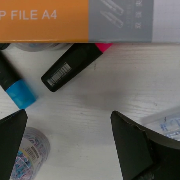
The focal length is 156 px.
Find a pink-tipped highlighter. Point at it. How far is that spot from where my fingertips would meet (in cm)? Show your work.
Where the fingertips would meet: at (68, 114), depth: about 14.9 cm
Pink-tipped highlighter: at (75, 59), depth: about 16.2 cm
Ahead = object depth - fingertip depth = 16.2 - 14.9 = 1.3 cm
Right of the fingertips: about 0.6 cm
Down from the fingertips: about -5.6 cm
Total distance = sqrt(ahead^2 + right^2 + down^2) = sqrt(1.3^2 + 0.6^2 + (-5.6)^2) = 5.8 cm
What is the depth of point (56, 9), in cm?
10.2
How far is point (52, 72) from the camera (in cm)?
17.4
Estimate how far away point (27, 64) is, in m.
0.188
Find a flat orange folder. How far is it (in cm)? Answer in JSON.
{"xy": [23, 19], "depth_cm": 10.4}
